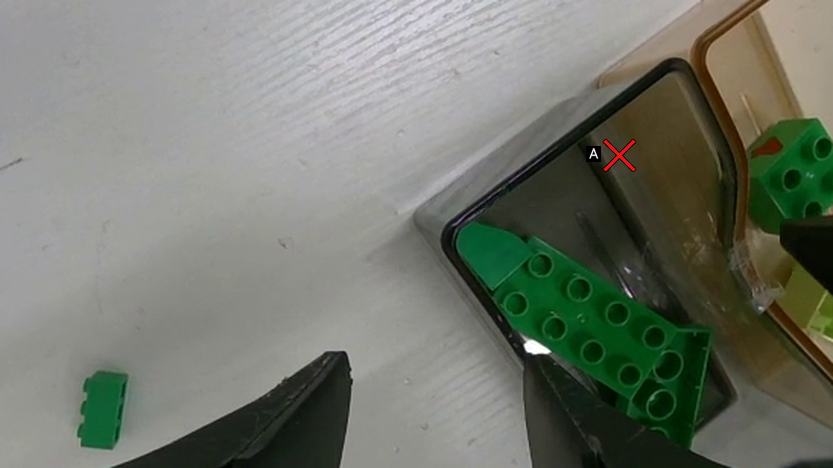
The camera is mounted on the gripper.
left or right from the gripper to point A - Right
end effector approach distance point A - 98 millimetres
